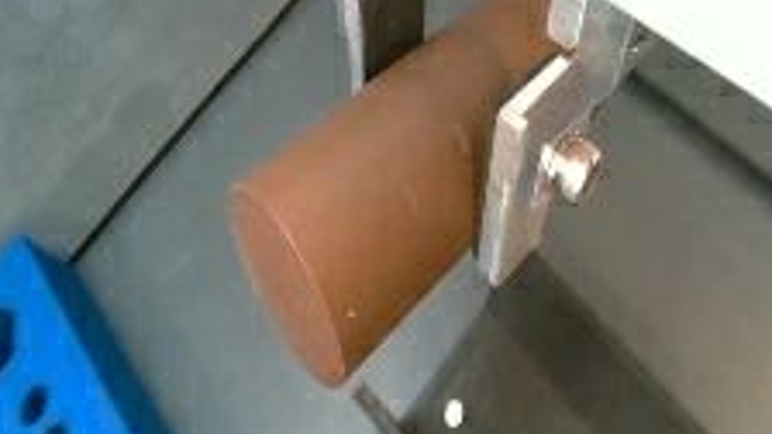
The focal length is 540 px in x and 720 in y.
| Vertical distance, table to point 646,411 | 2.9 cm |
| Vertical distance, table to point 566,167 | 20.2 cm |
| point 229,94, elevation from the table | 0.0 cm |
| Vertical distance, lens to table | 30.4 cm |
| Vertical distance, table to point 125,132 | 2.5 cm |
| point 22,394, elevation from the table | 5.0 cm |
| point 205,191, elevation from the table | 0.0 cm |
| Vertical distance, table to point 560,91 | 20.7 cm |
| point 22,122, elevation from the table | 6.1 cm |
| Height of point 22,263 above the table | 5.0 cm |
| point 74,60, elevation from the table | 6.2 cm |
